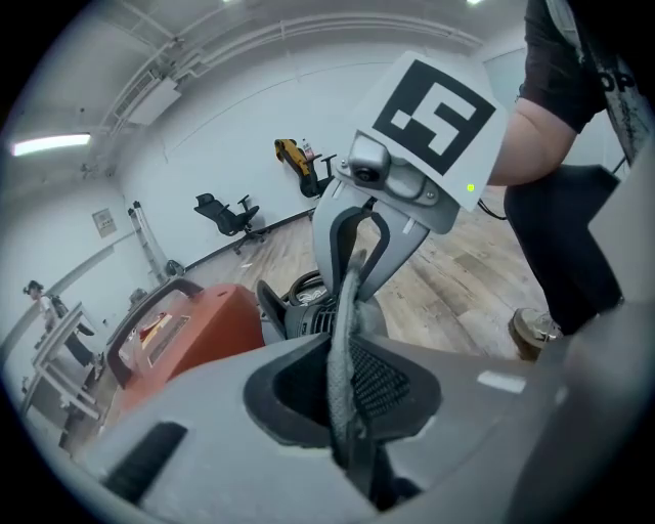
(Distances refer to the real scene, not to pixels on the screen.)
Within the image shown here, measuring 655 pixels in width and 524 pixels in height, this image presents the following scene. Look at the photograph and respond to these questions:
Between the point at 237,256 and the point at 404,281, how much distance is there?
6.939 feet

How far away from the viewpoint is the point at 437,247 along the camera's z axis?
777 mm

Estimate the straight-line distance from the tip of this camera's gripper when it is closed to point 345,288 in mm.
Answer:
43

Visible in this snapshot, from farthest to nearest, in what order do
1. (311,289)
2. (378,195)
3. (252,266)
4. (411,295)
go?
(252,266) → (311,289) → (411,295) → (378,195)

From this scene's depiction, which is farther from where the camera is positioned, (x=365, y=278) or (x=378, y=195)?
(x=365, y=278)

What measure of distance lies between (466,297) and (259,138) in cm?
292.5

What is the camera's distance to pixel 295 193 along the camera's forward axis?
2.370 meters

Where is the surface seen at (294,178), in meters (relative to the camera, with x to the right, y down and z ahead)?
(-0.616, -1.280, 2.244)

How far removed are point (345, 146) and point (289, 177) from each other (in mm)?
1006

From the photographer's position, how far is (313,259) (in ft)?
3.724

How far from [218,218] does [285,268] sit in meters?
1.654

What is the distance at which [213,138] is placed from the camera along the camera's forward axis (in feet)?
5.621

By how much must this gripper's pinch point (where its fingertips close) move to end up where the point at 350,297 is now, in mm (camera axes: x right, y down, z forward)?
(8, -19, 26)

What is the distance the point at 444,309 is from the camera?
48.1cm

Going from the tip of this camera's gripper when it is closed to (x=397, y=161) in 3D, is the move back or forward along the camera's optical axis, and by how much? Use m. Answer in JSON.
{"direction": "back", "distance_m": 0.022}

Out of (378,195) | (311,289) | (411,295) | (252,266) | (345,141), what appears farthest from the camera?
(345,141)

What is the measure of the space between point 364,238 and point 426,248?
0.456 meters

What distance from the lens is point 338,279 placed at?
15.2cm

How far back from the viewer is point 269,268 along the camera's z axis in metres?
1.258

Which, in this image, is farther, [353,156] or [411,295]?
[411,295]

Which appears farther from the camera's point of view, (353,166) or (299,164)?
(299,164)

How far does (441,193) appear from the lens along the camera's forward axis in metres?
0.096

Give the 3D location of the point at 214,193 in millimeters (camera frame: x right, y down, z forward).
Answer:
(-2034, -1122, 2147)

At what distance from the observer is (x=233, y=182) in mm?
2121

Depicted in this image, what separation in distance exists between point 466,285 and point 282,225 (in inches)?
100.67

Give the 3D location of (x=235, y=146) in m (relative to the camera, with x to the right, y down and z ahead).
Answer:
(-1.519, -1.760, 1.859)

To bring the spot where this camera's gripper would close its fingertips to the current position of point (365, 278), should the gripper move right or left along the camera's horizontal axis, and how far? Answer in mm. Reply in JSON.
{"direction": "right", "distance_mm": 23}
